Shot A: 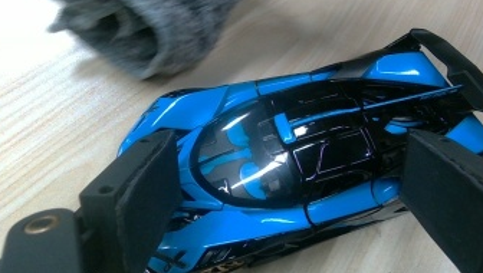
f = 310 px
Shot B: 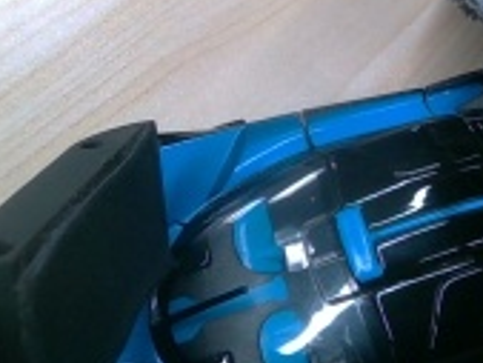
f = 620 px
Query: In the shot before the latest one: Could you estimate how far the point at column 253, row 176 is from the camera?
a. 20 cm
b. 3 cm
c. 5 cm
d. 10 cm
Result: d.
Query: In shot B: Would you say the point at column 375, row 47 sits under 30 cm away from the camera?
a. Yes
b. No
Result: a.
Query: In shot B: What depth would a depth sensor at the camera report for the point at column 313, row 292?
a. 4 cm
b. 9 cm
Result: b.
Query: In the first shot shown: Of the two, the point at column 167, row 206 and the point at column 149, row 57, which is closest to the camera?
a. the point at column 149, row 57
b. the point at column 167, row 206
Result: b.
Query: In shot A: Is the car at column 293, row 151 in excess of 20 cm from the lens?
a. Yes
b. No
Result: b.
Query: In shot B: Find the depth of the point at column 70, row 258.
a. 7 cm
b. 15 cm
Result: a.
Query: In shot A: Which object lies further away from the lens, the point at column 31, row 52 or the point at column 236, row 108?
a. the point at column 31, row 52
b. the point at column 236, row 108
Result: a.
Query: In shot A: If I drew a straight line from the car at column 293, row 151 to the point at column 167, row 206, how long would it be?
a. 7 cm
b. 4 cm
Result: b.
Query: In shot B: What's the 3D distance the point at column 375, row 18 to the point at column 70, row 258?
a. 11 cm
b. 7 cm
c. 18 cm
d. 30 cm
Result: a.
